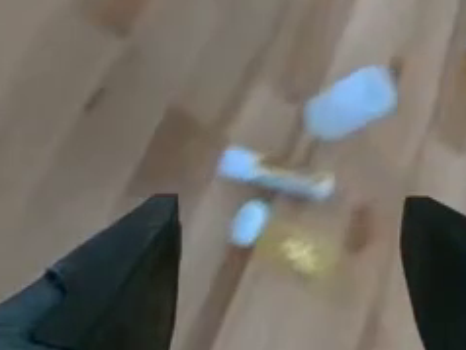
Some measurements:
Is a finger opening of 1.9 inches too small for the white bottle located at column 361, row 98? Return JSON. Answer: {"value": false}
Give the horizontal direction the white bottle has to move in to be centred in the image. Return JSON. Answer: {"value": "left"}
